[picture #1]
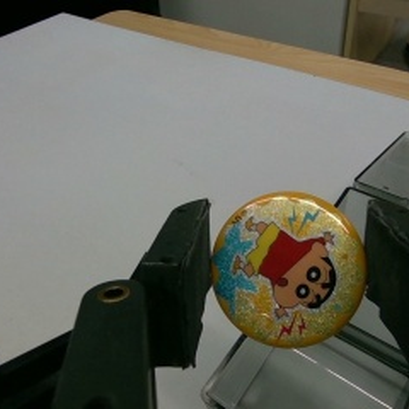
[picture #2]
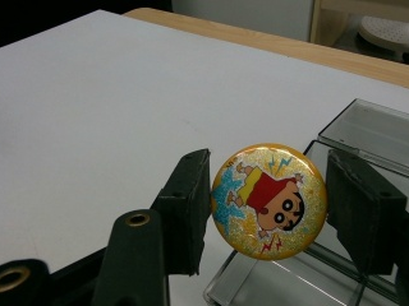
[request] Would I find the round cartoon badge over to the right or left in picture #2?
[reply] right
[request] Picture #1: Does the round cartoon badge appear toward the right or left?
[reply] right
